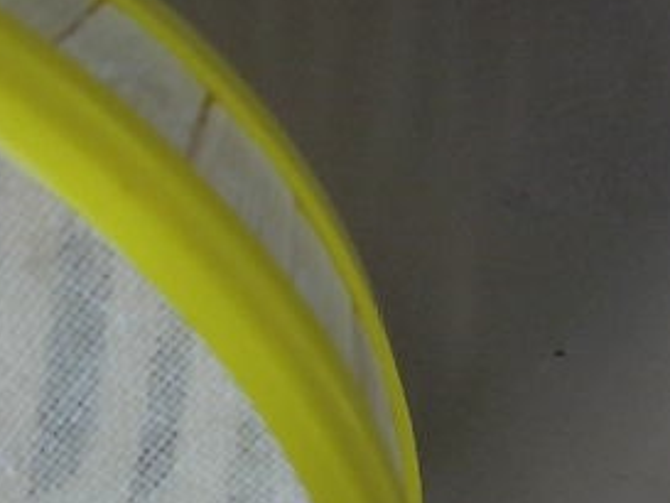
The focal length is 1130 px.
In camera coordinates, the spot at (352, 199) has a depth of 24.9cm.
The segment joining the spot at (209, 94) and the spot at (138, 30) has a length of 1.1cm.
The distance between the lens and the spot at (77, 69) is 10.8cm.
When the spot at (138, 30) and the spot at (658, 293) are compared by distance to the camera, the closer is the spot at (138, 30).
The spot at (496, 251) sits 25.3cm from the camera.
